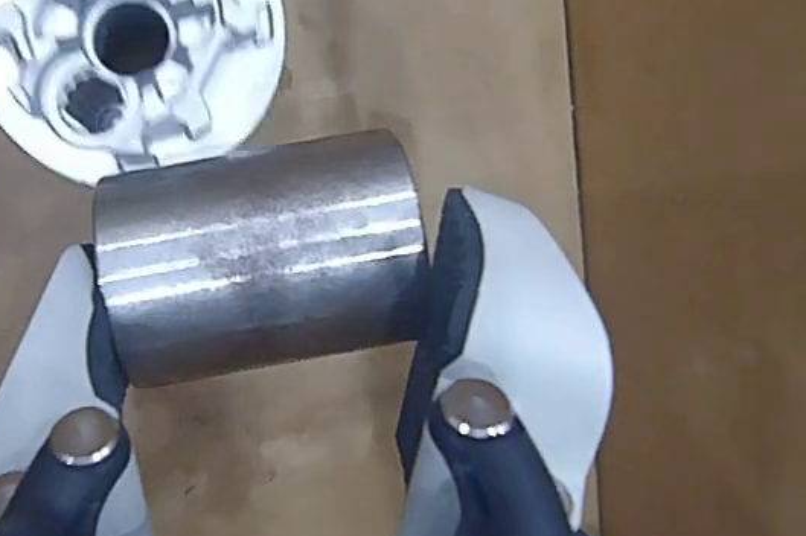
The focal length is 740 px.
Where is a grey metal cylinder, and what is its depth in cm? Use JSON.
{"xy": [285, 253], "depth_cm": 11.1}
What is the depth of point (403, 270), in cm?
11.4
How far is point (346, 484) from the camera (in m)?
0.208
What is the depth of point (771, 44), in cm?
13.5
